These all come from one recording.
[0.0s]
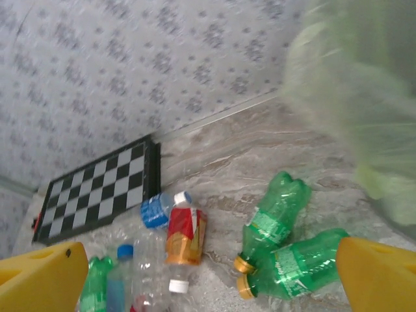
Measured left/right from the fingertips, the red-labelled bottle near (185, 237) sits thirty-seven millimetres left.
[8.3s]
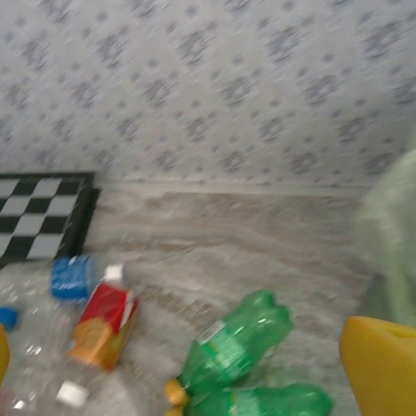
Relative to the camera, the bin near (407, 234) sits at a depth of one hundred eighty-four millimetres.
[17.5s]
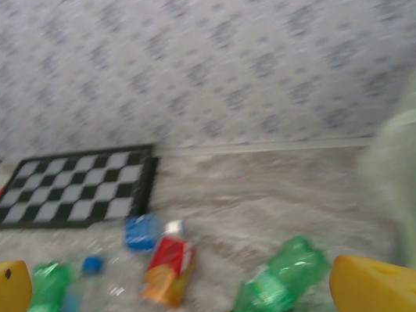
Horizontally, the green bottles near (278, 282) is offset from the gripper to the right.
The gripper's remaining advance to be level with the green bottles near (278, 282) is two hundred one millimetres.
